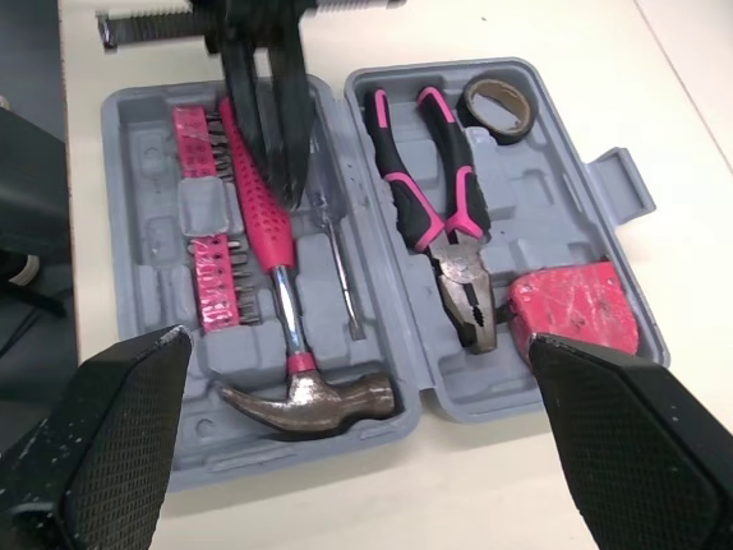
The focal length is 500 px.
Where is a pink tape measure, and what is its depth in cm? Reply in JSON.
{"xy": [574, 312], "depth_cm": 24.1}
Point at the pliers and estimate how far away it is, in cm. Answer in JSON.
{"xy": [464, 278], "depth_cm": 24.4}
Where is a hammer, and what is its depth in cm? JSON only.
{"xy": [287, 332], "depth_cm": 22.4}
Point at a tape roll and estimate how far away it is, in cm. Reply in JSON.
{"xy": [492, 104], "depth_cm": 29.3}
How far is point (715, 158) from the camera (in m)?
0.324
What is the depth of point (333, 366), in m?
0.224
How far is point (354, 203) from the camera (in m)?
0.244
